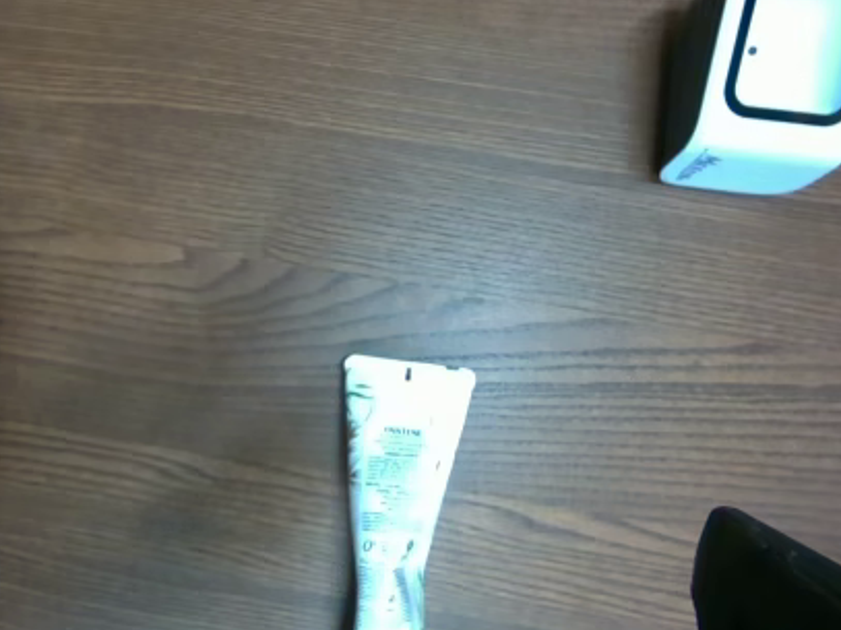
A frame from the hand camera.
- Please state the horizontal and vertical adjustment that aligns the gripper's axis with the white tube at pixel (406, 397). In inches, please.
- Right: 1.6 in, down: 5.8 in
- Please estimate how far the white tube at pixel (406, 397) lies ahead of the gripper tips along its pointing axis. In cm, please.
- 25.9 cm
